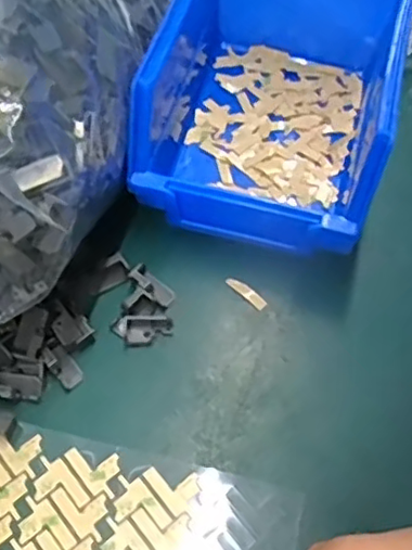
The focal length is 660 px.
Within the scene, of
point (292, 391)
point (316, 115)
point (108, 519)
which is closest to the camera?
point (108, 519)

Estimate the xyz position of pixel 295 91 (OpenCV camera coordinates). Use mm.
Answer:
(48, -99, 358)

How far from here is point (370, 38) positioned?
0.34 metres

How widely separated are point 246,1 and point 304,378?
0.20 metres

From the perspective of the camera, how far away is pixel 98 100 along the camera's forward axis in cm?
25.2

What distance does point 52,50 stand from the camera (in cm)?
24.1

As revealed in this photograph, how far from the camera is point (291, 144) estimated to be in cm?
34.0

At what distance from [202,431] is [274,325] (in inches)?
2.28

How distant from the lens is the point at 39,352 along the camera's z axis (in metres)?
0.28

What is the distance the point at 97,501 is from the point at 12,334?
7.8 cm

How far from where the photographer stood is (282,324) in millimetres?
295

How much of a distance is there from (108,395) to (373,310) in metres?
0.13

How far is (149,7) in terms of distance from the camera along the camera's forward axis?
0.979ft

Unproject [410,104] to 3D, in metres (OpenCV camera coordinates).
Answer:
(0.112, -0.093, 0.363)

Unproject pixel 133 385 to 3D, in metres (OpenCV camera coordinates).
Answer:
(-0.031, 0.048, 0.283)

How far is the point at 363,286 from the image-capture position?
0.31m

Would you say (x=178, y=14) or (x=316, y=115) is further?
(x=316, y=115)

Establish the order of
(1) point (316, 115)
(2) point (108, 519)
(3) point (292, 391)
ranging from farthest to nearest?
(1) point (316, 115) → (3) point (292, 391) → (2) point (108, 519)

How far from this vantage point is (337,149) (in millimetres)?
339

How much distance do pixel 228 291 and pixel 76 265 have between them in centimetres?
7.1

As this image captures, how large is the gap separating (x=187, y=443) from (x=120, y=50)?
16.4 centimetres

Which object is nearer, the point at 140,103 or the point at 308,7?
the point at 140,103
